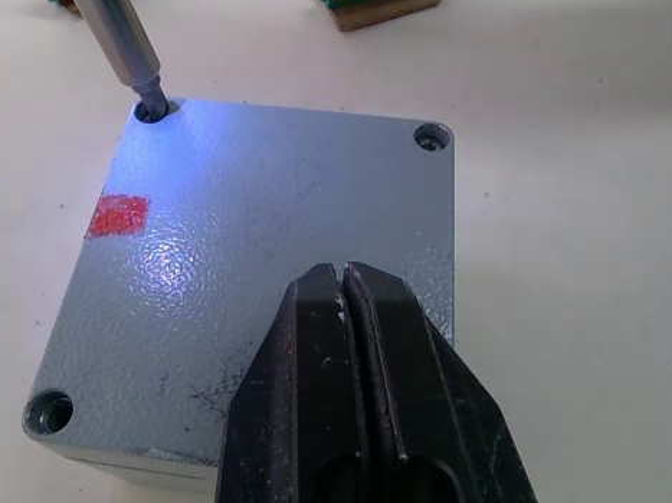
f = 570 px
range to the point at <364, 371>: 73 millimeters
depth at the point at <45, 417>: 91 millimeters
the point at <245, 186> → the point at <68, 493> length: 88 millimeters
the point at <128, 269> camera distance: 102 millimeters
camera-to-point at <68, 493> distance: 132 millimeters
sensor-to-point at <245, 186> distance: 113 millimeters
depth reading for the point at <346, 138>: 120 millimeters
